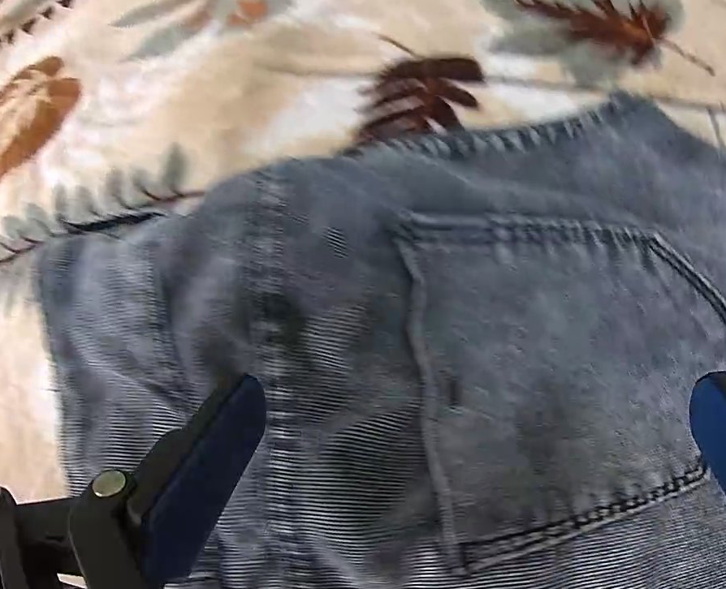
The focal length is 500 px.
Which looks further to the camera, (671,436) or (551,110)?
(551,110)

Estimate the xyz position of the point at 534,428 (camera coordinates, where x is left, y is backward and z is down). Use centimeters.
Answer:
(-5.4, -15.1, 4.5)

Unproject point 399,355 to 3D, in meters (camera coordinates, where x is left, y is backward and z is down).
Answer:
(-0.011, -0.157, 0.019)

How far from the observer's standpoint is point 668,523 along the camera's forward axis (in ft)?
0.449

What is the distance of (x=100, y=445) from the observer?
16.0 centimetres

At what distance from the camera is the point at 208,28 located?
0.283m

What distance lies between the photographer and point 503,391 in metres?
0.156

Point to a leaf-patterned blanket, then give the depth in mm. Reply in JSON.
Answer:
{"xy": [283, 24], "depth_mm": 257}

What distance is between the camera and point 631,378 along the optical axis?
154 millimetres

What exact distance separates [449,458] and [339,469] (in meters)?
0.034

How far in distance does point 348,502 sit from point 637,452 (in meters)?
0.098

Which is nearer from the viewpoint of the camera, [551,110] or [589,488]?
[589,488]

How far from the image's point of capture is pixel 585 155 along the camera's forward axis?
0.195 meters

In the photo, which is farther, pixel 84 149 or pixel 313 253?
pixel 84 149

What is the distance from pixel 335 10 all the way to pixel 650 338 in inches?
10.04

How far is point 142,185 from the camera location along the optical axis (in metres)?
0.230

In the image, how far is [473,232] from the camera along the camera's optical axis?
0.162 meters

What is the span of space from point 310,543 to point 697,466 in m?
0.135
